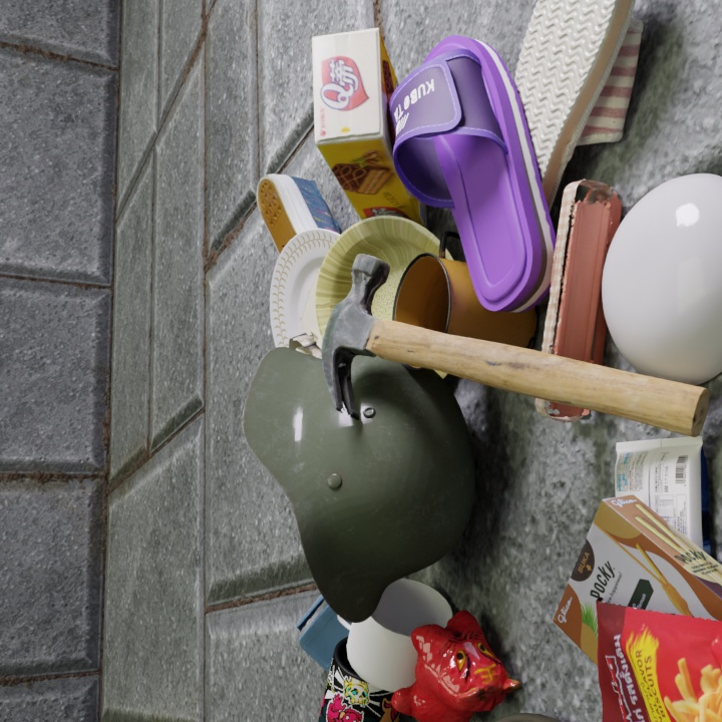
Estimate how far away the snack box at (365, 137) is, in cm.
89.4
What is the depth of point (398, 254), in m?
0.924
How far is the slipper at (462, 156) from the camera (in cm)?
75.5
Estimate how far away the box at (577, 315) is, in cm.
71.0
